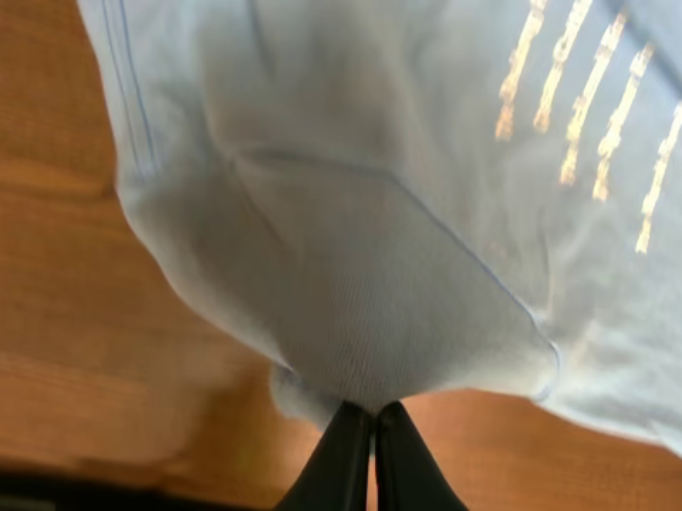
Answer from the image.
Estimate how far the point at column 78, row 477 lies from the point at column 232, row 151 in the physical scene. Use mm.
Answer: approximately 245 mm
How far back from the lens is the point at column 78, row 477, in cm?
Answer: approximately 31.6 cm
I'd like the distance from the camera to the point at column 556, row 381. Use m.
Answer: approximately 0.275 m
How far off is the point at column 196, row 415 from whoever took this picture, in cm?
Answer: approximately 29.7 cm
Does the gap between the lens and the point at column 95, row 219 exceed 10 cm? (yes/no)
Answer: yes
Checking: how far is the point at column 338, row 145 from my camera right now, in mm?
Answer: approximately 234 mm
